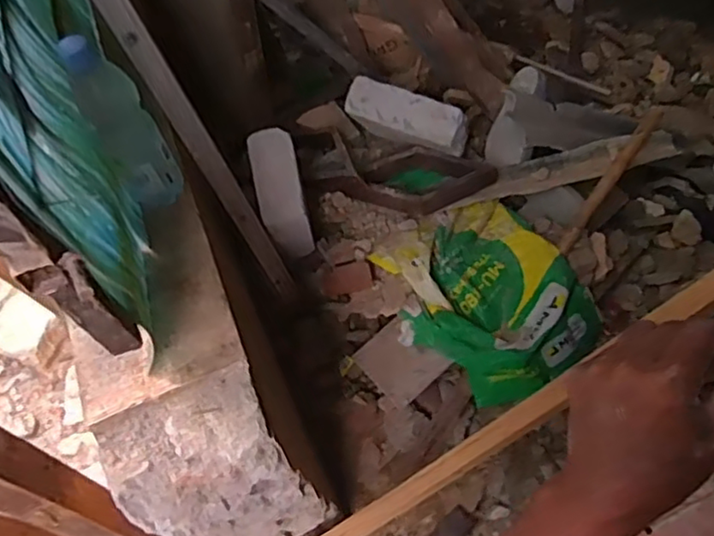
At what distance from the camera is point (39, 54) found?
78.7 centimetres

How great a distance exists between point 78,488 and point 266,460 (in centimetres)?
21.1

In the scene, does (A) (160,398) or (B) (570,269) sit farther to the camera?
(B) (570,269)

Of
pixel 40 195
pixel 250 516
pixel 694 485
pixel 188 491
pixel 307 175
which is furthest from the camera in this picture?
pixel 307 175

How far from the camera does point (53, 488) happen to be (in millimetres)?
713

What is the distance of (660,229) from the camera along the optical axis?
4.512ft

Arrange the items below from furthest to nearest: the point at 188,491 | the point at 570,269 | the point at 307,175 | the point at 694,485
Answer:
the point at 307,175 > the point at 570,269 > the point at 188,491 > the point at 694,485

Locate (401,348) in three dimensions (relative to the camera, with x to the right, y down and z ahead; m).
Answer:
(0.092, 0.158, 1.251)

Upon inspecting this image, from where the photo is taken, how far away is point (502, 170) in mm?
1268

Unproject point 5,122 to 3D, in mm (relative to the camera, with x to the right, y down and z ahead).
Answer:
(-280, -116, 578)

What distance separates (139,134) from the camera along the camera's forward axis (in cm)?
81.4

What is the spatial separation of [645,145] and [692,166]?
1.709 ft

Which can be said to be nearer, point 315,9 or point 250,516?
point 250,516

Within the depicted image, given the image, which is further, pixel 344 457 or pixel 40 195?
pixel 344 457

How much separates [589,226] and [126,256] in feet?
2.957

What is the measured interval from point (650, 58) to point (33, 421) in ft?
6.749

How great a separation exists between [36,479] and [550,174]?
0.985m

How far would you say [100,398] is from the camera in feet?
2.507

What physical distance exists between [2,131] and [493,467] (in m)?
1.144

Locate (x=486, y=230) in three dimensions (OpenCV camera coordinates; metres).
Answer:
(0.261, -0.073, 1.260)

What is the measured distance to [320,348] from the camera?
4.230ft

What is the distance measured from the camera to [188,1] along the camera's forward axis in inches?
49.80

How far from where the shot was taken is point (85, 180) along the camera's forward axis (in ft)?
2.357
